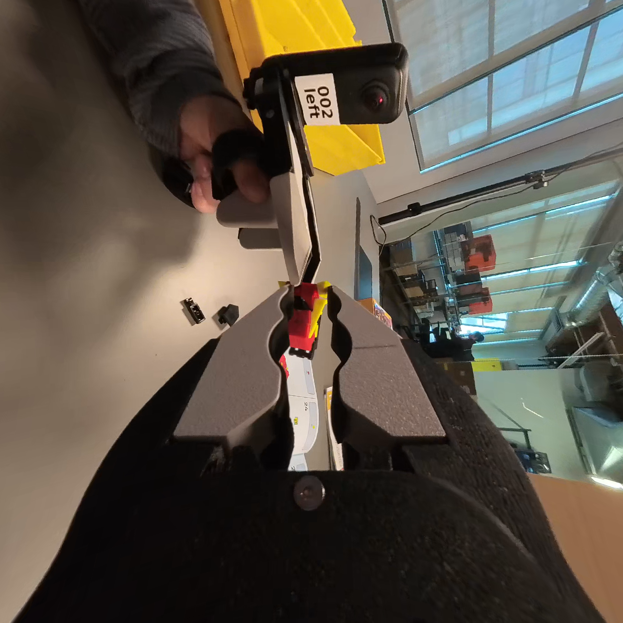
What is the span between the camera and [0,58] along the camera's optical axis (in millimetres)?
139

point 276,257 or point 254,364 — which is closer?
point 254,364

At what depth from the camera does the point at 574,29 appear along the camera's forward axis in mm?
2025

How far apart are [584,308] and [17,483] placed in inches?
247.41

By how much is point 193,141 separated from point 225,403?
0.198 metres

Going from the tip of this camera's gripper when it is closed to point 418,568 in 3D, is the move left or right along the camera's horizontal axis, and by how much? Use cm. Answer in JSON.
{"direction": "right", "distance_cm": 1.7}

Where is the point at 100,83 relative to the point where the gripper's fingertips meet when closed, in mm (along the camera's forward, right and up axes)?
(27, -145, 144)

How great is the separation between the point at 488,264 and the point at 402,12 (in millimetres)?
2977

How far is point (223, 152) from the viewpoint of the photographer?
0.161 metres

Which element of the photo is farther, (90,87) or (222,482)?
(90,87)

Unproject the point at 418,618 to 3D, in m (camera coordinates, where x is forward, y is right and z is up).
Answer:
(0.037, 0.015, -0.043)

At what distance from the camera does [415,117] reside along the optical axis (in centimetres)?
265.9

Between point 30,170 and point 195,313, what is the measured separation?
0.399ft

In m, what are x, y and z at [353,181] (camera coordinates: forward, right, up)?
(0.673, 0.109, 0.336)

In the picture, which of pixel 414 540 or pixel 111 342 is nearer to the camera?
pixel 414 540

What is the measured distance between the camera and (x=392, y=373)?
0.081 meters

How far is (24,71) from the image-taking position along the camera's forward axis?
14.7 centimetres

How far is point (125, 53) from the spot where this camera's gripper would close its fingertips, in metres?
0.189

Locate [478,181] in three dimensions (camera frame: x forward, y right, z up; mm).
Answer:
(2975, 1896, 1483)

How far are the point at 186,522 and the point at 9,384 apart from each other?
14.7 cm

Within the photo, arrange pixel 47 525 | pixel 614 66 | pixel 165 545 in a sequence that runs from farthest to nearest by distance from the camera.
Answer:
1. pixel 614 66
2. pixel 47 525
3. pixel 165 545

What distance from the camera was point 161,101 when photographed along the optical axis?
17.2 centimetres

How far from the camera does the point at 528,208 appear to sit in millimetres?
3555

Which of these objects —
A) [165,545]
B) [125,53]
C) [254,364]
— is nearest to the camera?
[165,545]

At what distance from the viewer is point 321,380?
385mm

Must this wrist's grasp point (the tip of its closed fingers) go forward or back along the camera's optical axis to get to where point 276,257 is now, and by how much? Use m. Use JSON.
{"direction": "forward", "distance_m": 0.178}
